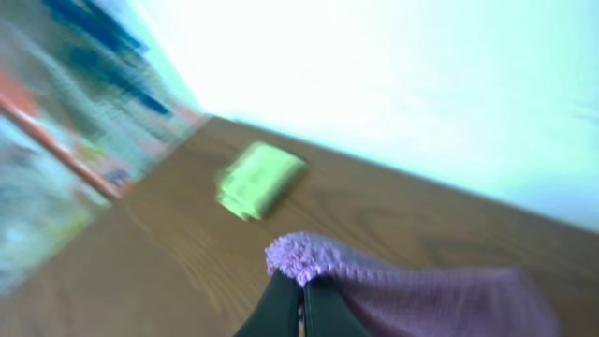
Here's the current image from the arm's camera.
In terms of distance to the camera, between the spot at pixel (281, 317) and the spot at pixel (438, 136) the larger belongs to the spot at pixel (438, 136).
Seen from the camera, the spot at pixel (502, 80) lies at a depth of 32.9 centimeters.
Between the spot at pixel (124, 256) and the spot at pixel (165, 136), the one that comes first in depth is the spot at pixel (124, 256).
